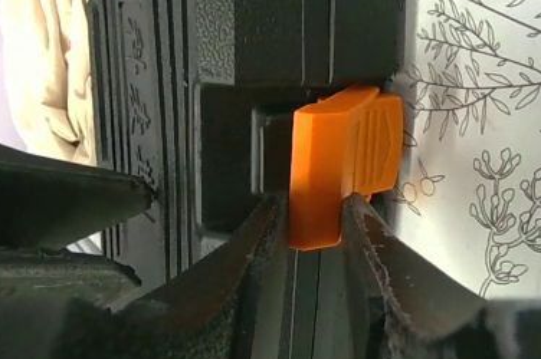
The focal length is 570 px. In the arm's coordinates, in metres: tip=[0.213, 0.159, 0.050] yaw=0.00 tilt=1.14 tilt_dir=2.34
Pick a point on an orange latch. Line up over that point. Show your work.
Orange latch: pixel (346, 134)
Going straight down, the gripper lands at: (435, 180)
Offset right in the image: about 0.012 m (measured in the arm's xy plane; from this camera angle, the point appears left of the landing spot)
Offset up in the image: about 0.020 m
Image right, in the arm's axes = (cos(yaw), sin(yaw)) = (cos(0.00), sin(0.00)) = (1.000, 0.000)
Image up, in the arm's axes = (-sin(yaw), cos(yaw)) = (0.000, 1.000)
Move = offset right * image right + offset up * image up = 0.012 * (1.000, 0.000) + 0.020 * (0.000, 1.000) = (0.012, 0.020) m
New position = tip + move = (0.213, 0.159) + (0.012, 0.020) = (0.225, 0.179) m
Length of the move = sqrt(0.012^2 + 0.020^2) = 0.023 m
Lined up before the move (within 0.02 m)? 0.023 >= 0.02, so no
